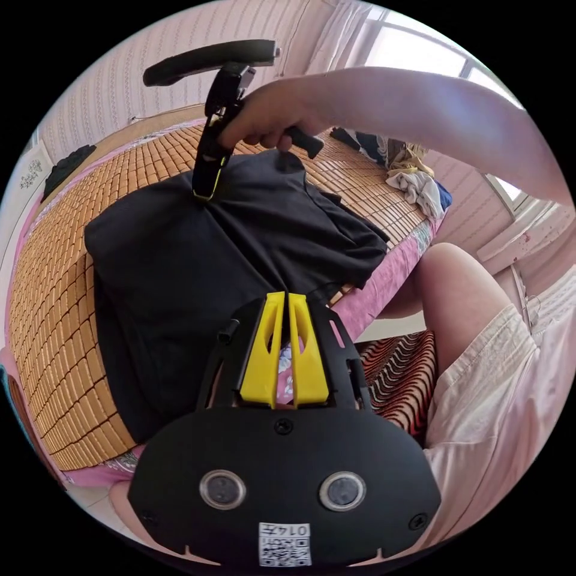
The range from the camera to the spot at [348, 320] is 197 mm.
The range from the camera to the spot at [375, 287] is 227 mm.
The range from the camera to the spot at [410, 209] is 359 mm.
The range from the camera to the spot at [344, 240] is 211 mm.
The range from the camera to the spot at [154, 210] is 166 mm.
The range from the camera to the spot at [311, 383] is 65 mm.
